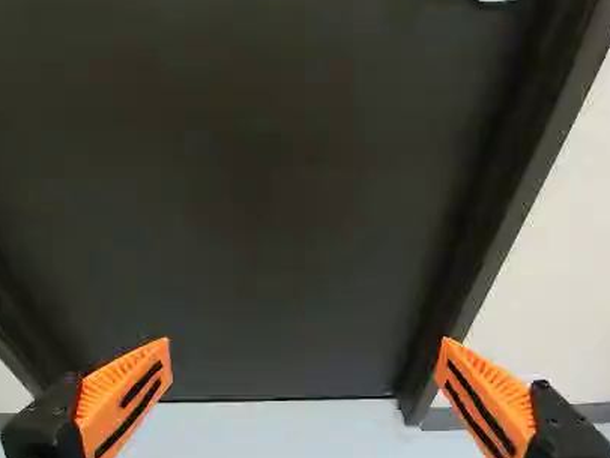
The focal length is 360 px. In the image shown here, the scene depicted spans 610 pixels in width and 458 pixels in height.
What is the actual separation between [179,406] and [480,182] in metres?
0.983

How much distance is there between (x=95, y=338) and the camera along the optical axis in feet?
2.787

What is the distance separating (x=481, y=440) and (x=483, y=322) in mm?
715

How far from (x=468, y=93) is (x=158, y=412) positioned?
109.1 cm

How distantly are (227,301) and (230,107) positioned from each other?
0.423 metres

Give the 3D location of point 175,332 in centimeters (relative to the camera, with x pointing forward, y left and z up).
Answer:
(84.7, 32.0, -25.4)

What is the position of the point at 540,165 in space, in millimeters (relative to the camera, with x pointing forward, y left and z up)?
(539, -339, 90)

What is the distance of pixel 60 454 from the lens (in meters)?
0.100

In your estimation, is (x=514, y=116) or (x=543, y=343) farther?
(x=543, y=343)

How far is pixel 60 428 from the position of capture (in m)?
0.101

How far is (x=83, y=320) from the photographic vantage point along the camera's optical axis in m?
0.810

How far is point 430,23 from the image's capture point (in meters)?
0.515

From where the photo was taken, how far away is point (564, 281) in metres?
0.708

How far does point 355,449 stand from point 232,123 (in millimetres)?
871

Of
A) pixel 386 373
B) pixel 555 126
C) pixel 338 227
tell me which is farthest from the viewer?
pixel 386 373

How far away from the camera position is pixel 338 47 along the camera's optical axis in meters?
0.524

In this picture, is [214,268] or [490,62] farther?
[214,268]

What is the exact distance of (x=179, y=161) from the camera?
1.983 feet

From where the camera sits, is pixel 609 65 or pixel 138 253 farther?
pixel 138 253

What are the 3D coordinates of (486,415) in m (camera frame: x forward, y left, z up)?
(0.132, -0.069, -0.071)

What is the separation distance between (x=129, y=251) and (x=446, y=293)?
65.6cm

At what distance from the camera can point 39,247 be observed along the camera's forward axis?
2.257 feet

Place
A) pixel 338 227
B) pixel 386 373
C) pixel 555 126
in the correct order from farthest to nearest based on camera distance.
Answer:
pixel 386 373
pixel 338 227
pixel 555 126
